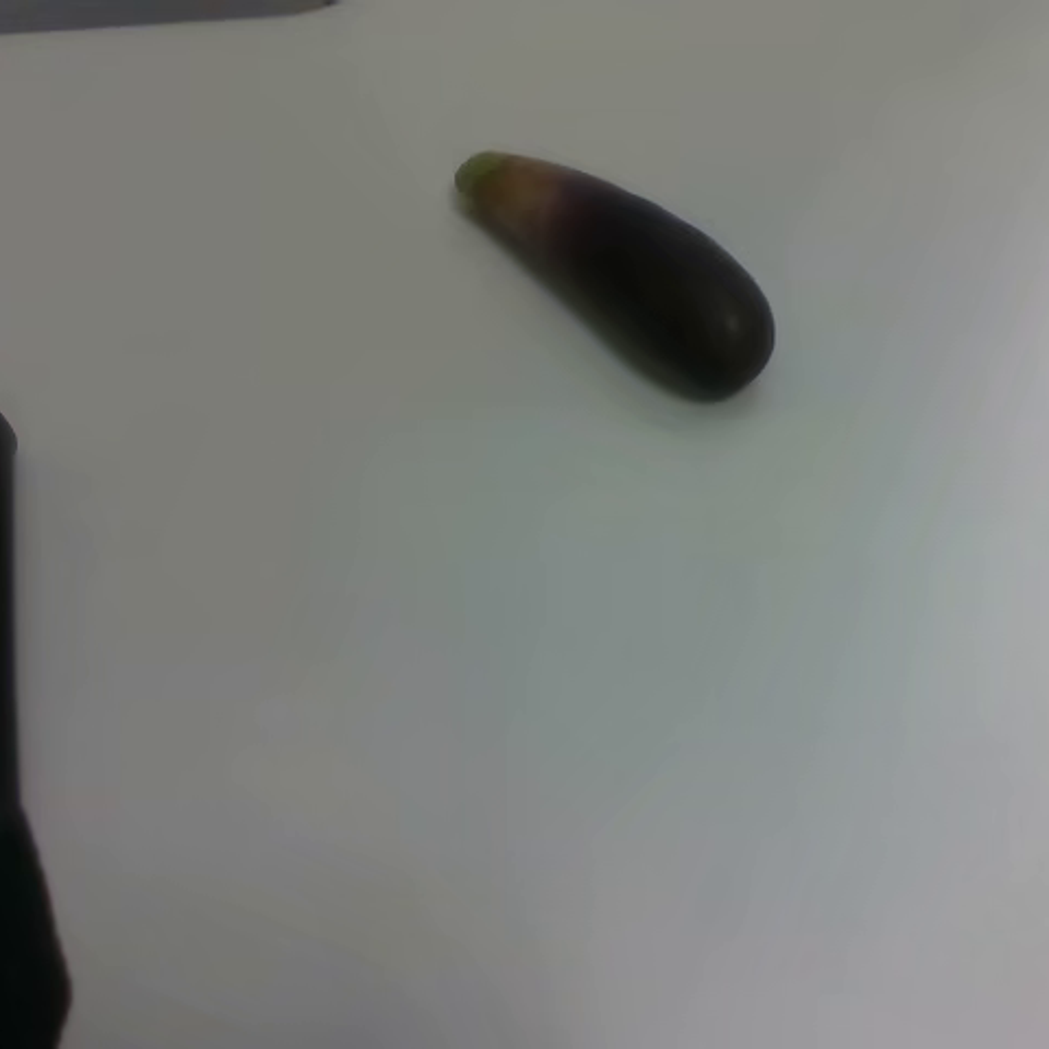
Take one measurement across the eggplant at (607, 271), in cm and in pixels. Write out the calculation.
Actual size: about 5.1 cm
Edges: (572, 313), (663, 207)
Size in the image = sqrt((663 - 572)^2 + (313 - 207)^2) = 140 px
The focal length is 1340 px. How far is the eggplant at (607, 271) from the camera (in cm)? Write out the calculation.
Depth = focal length * actual size / size in the image = 1340 * 5.1 / 140 = 48.8 cm
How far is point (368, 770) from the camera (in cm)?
38.8
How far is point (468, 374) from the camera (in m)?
0.465
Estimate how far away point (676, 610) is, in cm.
41.5
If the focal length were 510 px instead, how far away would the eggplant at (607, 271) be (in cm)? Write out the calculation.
Depth = focal length * actual size / size in the image = 510 * 5.1 / 140 = 18.6 cm
